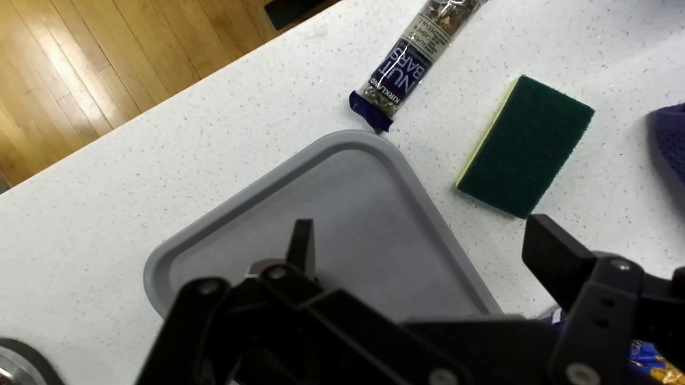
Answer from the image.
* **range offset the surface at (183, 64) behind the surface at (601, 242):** 83.9 cm.
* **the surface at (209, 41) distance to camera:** 118.6 cm.
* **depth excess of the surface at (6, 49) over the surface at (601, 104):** 90.4 cm.
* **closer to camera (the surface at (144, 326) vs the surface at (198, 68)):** The surface at (144, 326).
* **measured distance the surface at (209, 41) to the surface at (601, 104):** 112.4 cm.
